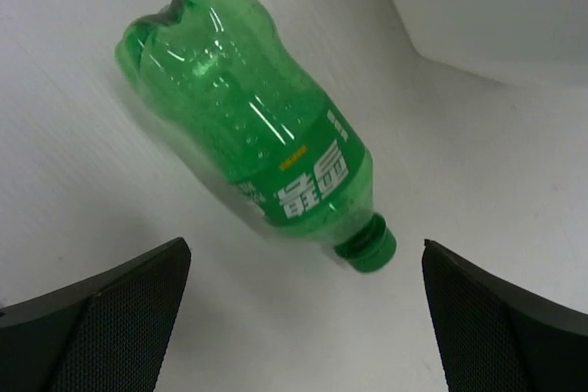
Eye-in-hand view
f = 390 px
green cap (x, y) - <366, 245>
gripper tip distance to the soda bottle @ <235, 110> - 5.9 cm
